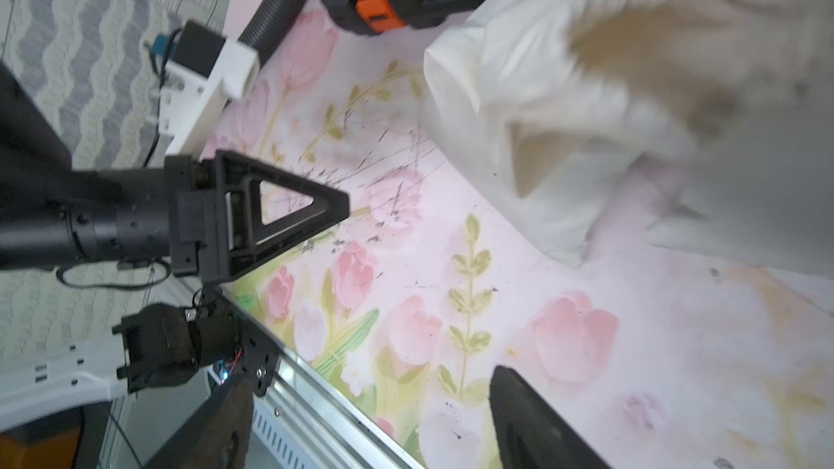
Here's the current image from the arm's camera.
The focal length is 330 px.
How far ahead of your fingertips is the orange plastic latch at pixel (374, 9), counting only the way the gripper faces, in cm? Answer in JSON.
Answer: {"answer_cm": 31.3}
